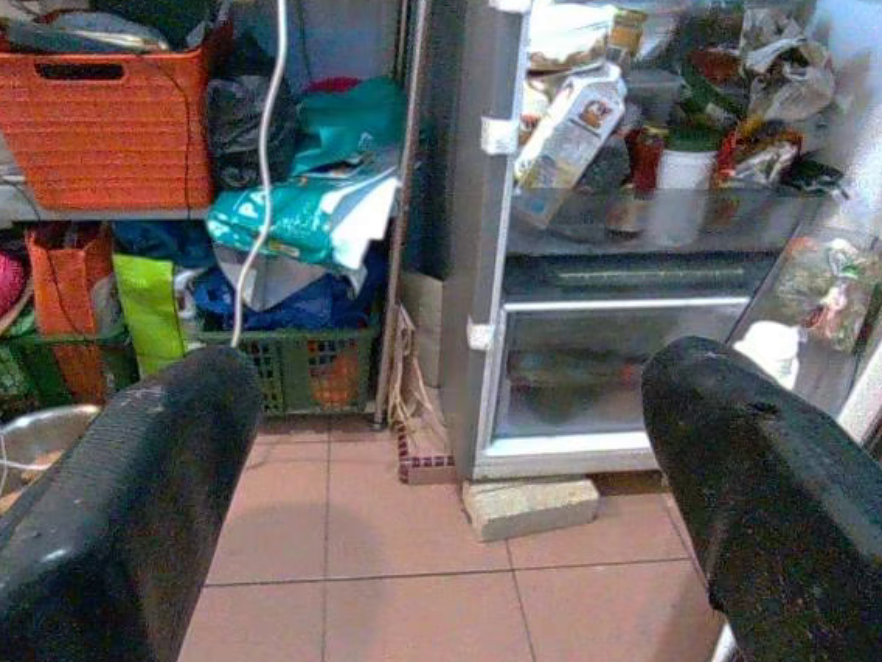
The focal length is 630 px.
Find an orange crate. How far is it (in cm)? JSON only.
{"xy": [104, 131], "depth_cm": 76.7}
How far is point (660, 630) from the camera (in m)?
0.85
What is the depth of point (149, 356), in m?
0.98
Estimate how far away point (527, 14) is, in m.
0.60
